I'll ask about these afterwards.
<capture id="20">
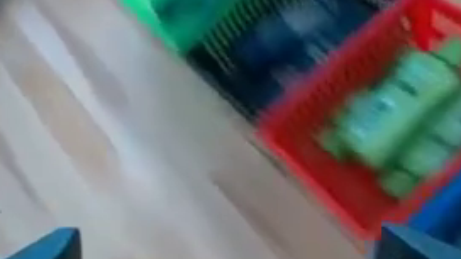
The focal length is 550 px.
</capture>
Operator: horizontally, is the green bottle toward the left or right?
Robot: right
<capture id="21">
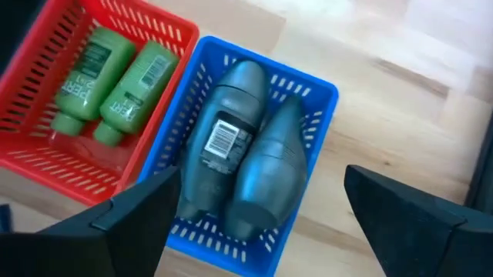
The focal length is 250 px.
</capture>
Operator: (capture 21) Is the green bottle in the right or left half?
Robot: left
